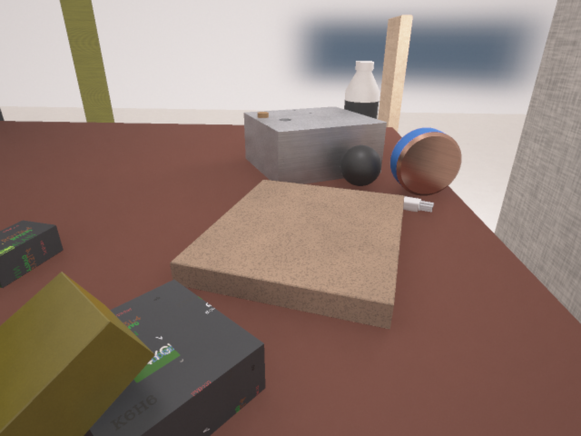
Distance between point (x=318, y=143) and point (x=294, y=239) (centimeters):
22.0
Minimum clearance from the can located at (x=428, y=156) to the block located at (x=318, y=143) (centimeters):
5.9
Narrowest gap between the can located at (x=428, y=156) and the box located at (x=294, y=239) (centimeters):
5.0
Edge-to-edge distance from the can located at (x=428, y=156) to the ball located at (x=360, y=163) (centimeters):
1.2
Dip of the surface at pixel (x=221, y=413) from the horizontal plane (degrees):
90
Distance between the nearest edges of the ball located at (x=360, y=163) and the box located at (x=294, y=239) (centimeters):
5.2
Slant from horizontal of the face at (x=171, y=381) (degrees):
0
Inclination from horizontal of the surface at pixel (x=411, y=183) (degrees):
89
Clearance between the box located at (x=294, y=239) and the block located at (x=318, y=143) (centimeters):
3.3
